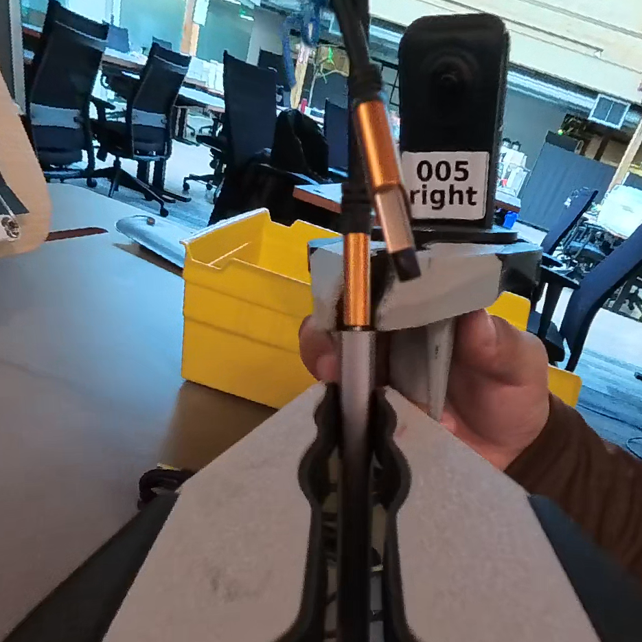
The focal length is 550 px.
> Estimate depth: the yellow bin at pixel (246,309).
39.1 cm
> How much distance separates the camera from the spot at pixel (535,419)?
26.5 cm
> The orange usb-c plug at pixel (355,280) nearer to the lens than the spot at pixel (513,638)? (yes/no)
No
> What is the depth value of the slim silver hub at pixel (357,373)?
12.5 cm
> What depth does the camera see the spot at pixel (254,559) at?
7.7 cm
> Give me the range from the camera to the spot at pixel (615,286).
202.8 cm
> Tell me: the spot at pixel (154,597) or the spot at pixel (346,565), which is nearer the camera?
The spot at pixel (154,597)
